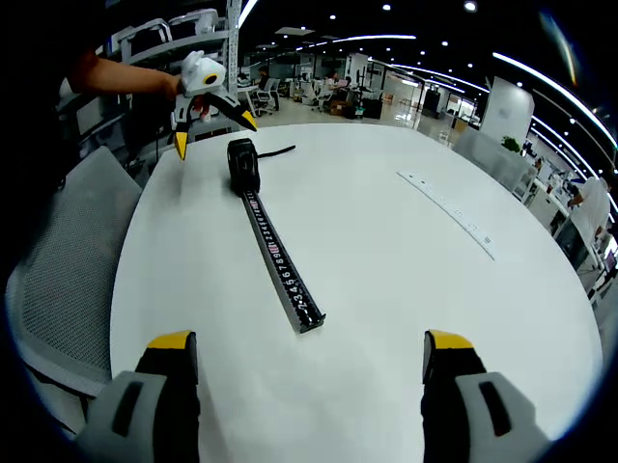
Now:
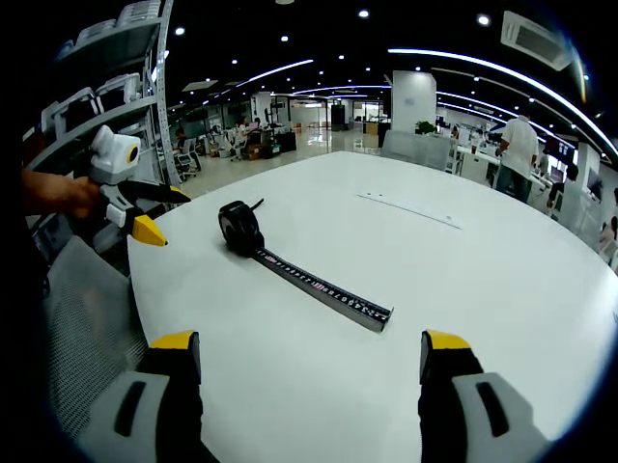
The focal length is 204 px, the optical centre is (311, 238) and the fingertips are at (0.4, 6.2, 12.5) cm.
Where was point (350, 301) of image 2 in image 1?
[290, 280]
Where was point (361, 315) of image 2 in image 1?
[290, 303]
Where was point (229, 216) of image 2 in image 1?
[231, 151]
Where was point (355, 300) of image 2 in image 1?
[296, 282]
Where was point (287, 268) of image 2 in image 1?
[260, 218]
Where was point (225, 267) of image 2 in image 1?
[214, 198]
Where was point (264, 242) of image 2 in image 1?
[259, 186]
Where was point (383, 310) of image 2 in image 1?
[315, 310]
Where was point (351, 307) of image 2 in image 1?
[286, 288]
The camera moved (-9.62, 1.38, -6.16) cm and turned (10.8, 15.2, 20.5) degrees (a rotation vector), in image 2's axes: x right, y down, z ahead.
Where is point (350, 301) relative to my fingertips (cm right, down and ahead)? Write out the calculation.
Same point in image 1: (290, 280)
Lens distortion: small
Corrected for the turn = (290, 280) rotated by (-10.8, -15.2, -20.5) degrees = (256, 341)
Parallax in x = 256 - 350 = -94 px
Pixels from centre = 256 - 311 = -55 px
Depth = (focal length × move right - pixels from centre × move ahead) / parallax = (204 × (-9.62) - (-55) × (-6.16)) / (-94) = (-1962.48 - 338.8) / (-94) = -2301.28 / (-94) = 24.5 cm
Right of the camera ≈ 4.8 cm
Down from the camera ≈ 7.9 cm
From the fingertips = (right, down, depth) - fingertips = (4.8, 7.9, 24.5) - (0.4, 6.2, 12.5) = (4.4, 1.7, 12.0) cm
Would closing now pinch that exact spot? no
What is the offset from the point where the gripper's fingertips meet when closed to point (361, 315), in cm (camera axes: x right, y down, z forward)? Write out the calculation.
Same point in image 1: (290, 303)
Lens distortion: small
Corrected for the turn = (290, 303) rotated by (-10.8, -15.2, -20.5) degrees = (265, 367)
Parallax in x = 265 - 361 = -96 px
Pixels from centre = 265 - 311 = -46 px
Depth = (focal length × move right - pixels from centre × move ahead) / parallax = (204 × (-9.62) - (-46) × (-6.16)) / (-96) = (-1962.48 - 283.36) / (-96) = -2245.84 / (-96) = 23.4 cm
Right of the camera ≈ 6.1 cm
Down from the camera ≈ 9.5 cm
From the fingertips = (right, down, depth) - fingertips = (6.1, 9.5, 23.4) - (0.4, 6.2, 12.5) = (5.7, 3.3, 10.9) cm
Would closing now pinch that exact spot? no
